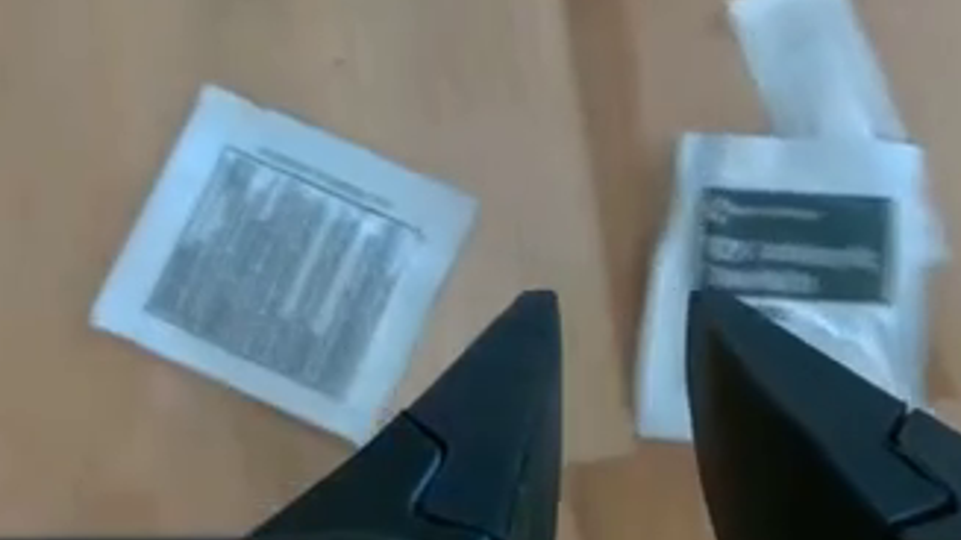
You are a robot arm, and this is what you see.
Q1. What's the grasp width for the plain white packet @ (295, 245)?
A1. 57 mm

